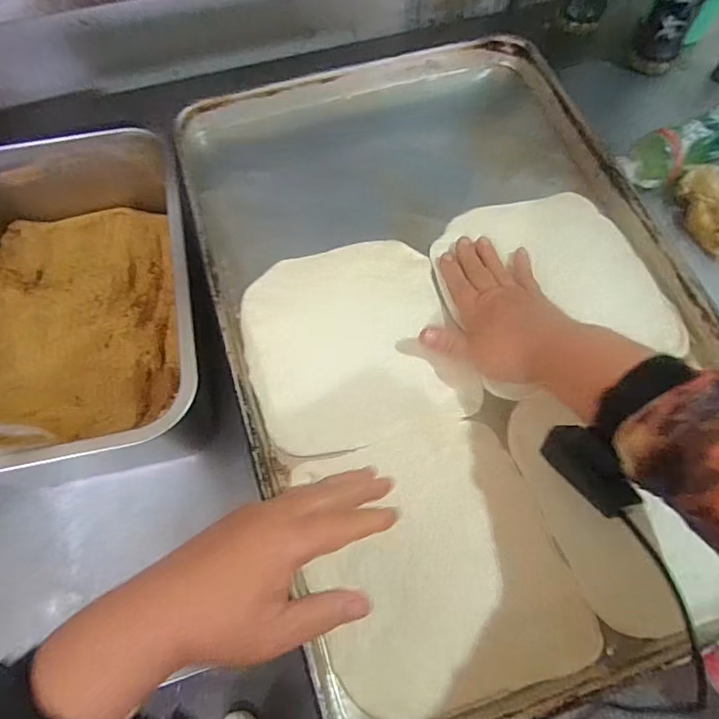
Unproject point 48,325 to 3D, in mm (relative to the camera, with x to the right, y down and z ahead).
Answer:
(-332, -36, 540)

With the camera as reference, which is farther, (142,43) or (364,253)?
(142,43)

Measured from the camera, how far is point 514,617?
351 mm

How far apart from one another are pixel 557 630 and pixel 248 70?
0.92 metres

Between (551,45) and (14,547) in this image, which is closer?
(14,547)

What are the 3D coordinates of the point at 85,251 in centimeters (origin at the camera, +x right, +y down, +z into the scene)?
(-32.6, -12.8, 60.3)

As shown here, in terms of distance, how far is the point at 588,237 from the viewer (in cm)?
48.7

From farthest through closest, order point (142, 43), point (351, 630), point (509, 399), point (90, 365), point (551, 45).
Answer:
point (551, 45) > point (142, 43) > point (90, 365) > point (509, 399) > point (351, 630)

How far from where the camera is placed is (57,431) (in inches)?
18.58

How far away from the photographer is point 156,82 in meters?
0.81

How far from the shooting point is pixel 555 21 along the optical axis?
82.1 centimetres

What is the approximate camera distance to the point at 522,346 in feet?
1.22

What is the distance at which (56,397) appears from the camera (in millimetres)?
519

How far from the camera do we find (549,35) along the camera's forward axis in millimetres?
837

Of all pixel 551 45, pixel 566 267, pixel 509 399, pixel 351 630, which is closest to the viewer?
pixel 351 630

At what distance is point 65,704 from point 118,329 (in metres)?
0.39

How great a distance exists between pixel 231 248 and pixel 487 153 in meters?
0.29

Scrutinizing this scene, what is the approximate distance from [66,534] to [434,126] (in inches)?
23.32

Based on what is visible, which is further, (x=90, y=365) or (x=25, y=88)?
(x=25, y=88)

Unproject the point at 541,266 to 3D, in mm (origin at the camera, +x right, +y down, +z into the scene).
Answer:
(170, -86, 469)

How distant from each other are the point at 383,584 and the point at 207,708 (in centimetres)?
97.3

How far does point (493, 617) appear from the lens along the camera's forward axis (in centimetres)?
35.2

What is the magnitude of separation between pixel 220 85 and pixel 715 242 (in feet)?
2.58
